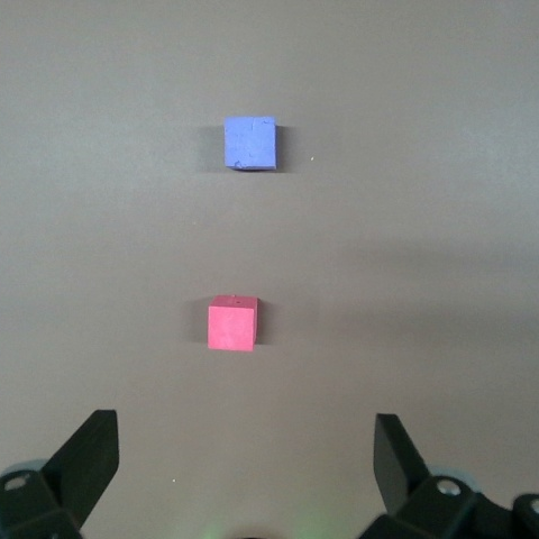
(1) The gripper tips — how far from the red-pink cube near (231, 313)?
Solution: 0.408 m.
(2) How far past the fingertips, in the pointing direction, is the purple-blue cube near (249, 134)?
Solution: 0.385 m.
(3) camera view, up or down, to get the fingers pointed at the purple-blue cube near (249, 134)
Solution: Up.
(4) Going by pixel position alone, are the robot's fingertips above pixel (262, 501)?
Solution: Yes.
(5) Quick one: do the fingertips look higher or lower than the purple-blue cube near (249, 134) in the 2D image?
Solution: Lower.
